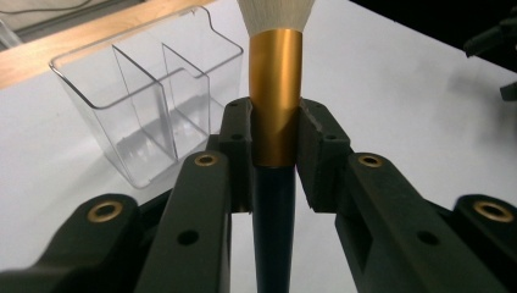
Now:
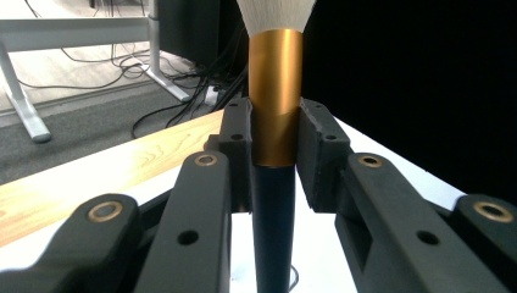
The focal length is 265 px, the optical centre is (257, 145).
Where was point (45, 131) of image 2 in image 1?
hidden
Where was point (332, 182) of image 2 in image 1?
on the gripper
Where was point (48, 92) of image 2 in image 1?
[24, 17]
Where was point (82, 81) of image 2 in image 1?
[56, 2]
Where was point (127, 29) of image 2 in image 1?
out of view
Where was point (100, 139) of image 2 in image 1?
hidden
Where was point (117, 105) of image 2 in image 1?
hidden
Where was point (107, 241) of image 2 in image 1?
on the gripper
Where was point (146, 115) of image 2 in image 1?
hidden
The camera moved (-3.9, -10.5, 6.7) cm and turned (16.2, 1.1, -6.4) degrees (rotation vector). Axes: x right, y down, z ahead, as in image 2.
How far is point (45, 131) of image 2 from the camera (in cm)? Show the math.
In image 1: hidden, so can't triangulate
Depth ~ 118.0 cm
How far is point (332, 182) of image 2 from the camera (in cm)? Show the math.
In image 1: it moves with the camera, so can't triangulate
Depth ~ 8.8 cm
